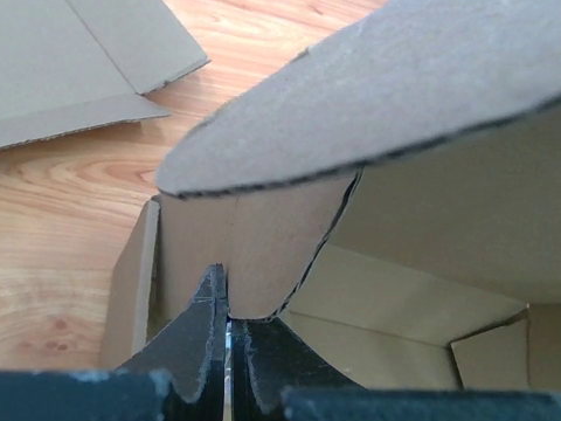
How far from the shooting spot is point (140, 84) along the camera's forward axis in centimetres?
35.0

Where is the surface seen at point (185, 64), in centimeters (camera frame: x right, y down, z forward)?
(-7.0, -10.6, 36.3)

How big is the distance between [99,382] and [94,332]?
23.2cm

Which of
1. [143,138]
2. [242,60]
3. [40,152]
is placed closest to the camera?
[40,152]

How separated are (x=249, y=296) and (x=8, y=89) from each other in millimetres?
254

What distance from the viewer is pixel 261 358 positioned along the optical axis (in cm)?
8.2

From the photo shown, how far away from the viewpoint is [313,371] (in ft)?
0.258

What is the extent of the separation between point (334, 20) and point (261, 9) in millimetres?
102

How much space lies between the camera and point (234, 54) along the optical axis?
1.426 ft

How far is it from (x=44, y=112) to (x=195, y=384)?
27.7 cm

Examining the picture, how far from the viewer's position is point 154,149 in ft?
1.081

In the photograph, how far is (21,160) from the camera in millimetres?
274

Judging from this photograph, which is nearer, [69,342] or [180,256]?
[180,256]

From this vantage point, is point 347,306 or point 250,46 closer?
point 347,306

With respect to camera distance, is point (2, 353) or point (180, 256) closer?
point (180, 256)

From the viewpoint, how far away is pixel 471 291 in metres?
0.301

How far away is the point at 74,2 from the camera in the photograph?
36.3 centimetres

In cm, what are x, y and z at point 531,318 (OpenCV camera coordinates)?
(14.9, 6.5, 31.5)

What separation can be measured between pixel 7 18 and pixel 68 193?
142mm

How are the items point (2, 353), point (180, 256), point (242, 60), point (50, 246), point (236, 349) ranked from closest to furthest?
point (236, 349), point (180, 256), point (2, 353), point (50, 246), point (242, 60)

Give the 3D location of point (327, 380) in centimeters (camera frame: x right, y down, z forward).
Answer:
(0.7, 2.5, 7.5)

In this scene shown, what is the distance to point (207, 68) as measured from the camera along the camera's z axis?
1.328 ft

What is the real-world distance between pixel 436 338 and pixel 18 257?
0.867 ft
